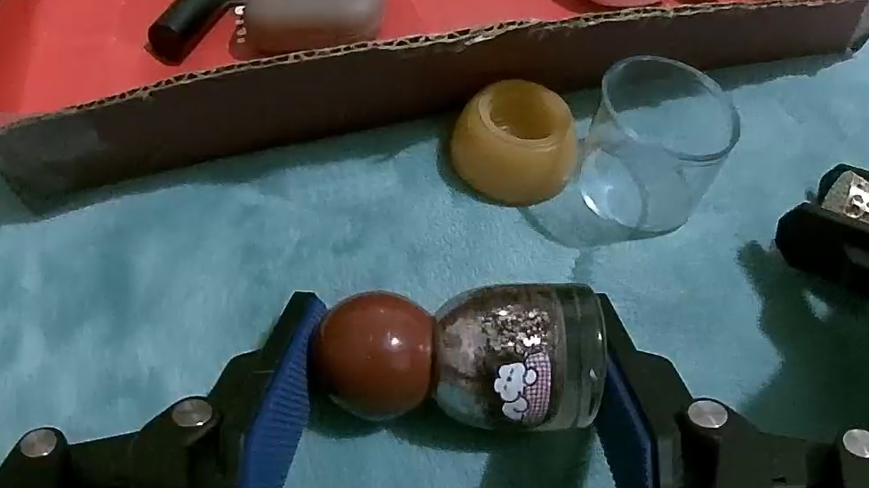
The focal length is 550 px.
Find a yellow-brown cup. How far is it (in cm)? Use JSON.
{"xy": [514, 142], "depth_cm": 14.1}
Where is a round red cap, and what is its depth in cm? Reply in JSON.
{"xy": [375, 356], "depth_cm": 9.4}
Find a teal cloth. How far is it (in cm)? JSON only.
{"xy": [97, 310], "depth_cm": 11.7}
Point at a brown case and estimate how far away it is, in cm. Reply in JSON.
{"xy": [314, 0], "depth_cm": 17.4}
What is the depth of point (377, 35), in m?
0.19
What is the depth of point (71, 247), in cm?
12.8
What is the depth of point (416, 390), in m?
0.10
